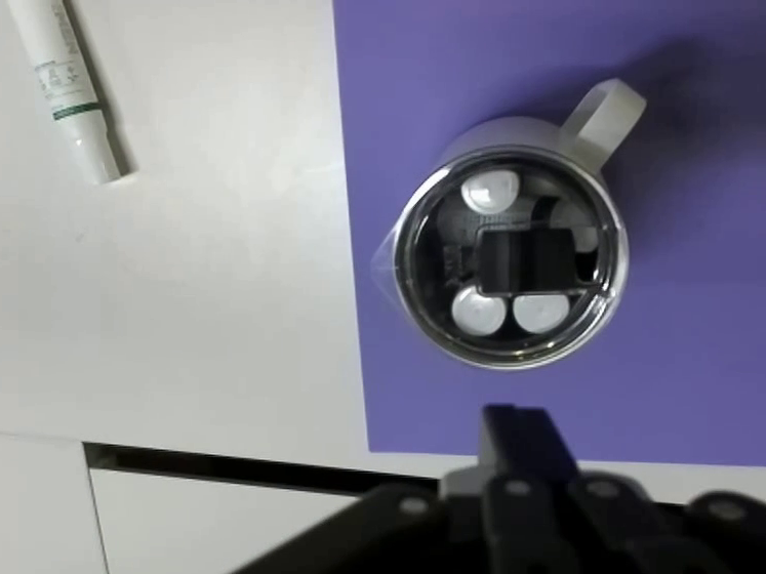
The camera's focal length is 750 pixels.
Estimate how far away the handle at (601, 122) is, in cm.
25.6
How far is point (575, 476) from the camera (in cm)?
13.6
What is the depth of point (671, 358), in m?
0.385
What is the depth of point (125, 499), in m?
0.488
